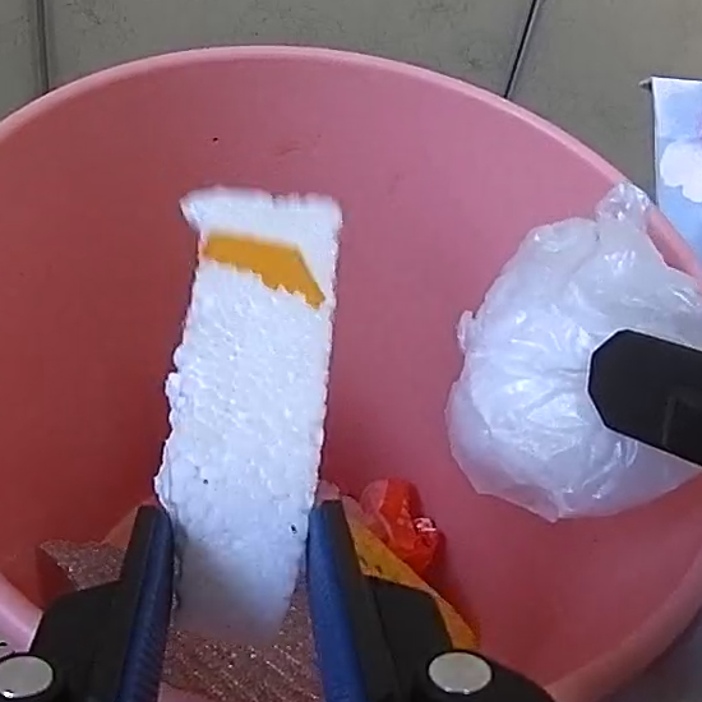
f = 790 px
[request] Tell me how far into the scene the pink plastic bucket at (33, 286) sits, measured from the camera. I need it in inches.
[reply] around 9.4 inches
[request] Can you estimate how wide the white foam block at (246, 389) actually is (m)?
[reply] around 0.026 meters
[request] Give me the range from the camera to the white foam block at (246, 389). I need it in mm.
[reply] around 133 millimeters
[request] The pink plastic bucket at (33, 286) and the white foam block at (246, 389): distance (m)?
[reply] around 0.127 meters
